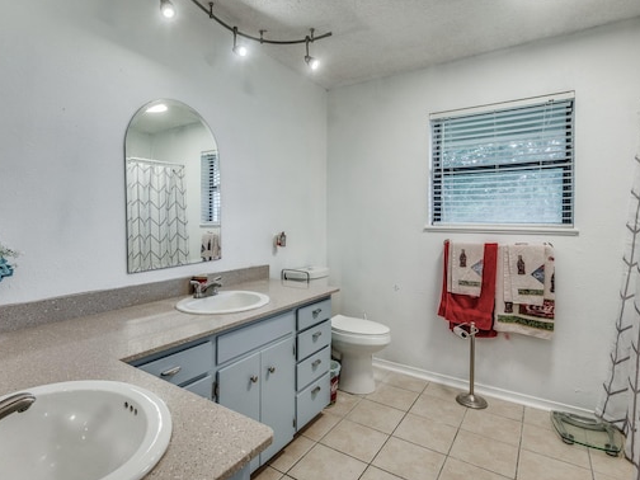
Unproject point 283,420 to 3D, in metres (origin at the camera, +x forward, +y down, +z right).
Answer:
(1.90, 0.96, -0.20)

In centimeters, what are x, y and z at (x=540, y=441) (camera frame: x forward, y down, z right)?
(218, 115, 125)

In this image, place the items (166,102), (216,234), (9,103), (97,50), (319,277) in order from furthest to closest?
(319,277) → (216,234) → (166,102) → (97,50) → (9,103)

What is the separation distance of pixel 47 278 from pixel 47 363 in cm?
53

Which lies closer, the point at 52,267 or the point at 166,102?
the point at 52,267

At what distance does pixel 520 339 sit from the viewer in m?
2.61

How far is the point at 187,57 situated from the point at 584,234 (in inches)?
105

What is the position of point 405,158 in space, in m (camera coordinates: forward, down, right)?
(2.93, -0.66, 0.68)

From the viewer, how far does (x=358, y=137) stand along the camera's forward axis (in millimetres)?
3141

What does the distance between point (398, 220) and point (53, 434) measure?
2580mm

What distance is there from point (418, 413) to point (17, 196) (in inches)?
98.6

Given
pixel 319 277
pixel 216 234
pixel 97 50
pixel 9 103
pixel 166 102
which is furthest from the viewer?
pixel 319 277

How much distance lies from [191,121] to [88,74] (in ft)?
1.88

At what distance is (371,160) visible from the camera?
121 inches

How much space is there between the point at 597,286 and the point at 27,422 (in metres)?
2.90

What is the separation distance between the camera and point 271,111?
2635 millimetres

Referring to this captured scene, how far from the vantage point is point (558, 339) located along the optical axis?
2.50 metres

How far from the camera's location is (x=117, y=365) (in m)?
1.05

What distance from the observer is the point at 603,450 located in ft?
6.84

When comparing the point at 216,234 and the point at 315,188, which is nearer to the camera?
the point at 216,234

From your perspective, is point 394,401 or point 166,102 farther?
point 394,401

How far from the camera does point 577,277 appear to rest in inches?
96.0

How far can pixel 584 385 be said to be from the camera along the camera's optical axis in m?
2.44
